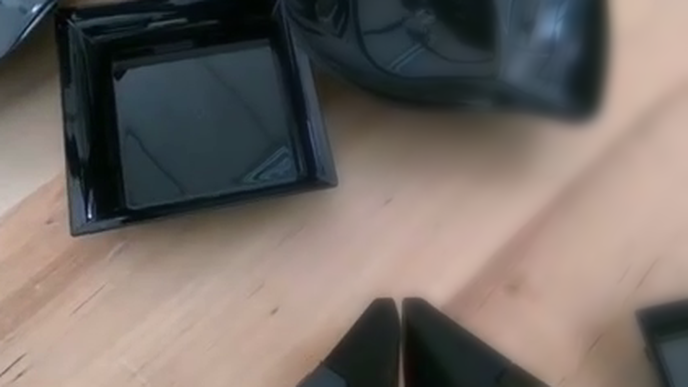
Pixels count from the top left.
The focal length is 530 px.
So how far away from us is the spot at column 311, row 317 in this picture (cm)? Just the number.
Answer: 13.1
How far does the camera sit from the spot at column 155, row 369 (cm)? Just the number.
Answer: 12.6
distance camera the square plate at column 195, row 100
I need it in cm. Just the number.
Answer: 14.9
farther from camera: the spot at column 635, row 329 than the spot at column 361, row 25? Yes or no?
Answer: No.
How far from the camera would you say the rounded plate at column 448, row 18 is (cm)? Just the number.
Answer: 16.0
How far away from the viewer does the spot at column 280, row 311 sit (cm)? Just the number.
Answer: 13.1
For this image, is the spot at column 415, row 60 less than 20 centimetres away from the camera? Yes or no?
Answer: Yes.
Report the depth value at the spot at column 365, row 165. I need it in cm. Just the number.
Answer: 14.6
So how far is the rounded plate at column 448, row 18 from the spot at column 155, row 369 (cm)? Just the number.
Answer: 12.7
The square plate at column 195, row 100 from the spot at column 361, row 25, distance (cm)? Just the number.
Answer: 5.3
